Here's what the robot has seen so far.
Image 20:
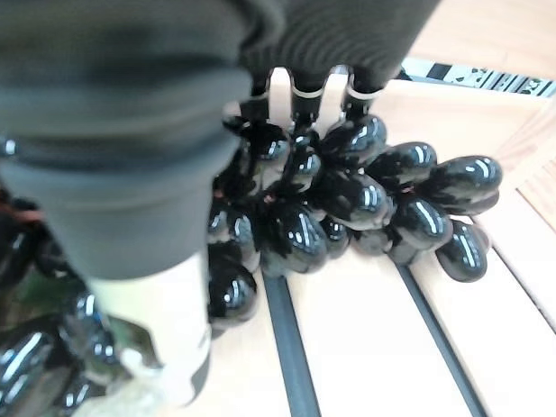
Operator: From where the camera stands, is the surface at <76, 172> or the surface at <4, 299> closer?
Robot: surface at <76, 172>
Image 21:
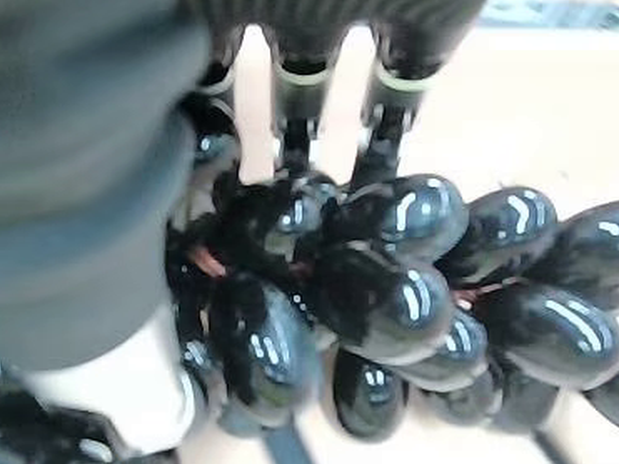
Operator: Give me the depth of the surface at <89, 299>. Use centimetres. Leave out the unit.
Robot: 4.3
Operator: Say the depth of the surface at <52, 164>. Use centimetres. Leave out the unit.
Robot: 3.4
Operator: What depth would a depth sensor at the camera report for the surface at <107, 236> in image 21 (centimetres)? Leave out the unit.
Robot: 4.0
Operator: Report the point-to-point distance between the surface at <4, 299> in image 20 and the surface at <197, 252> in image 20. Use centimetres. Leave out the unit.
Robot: 8.8
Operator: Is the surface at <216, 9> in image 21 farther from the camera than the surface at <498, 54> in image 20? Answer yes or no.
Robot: No.
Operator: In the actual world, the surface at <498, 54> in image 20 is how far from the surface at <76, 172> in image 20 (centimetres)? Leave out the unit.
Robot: 21.3
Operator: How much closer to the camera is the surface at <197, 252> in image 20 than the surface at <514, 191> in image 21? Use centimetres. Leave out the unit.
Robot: 5.9
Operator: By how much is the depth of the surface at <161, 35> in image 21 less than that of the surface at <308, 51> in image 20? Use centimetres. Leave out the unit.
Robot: 3.5
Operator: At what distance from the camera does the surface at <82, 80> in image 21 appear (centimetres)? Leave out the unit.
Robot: 3.4
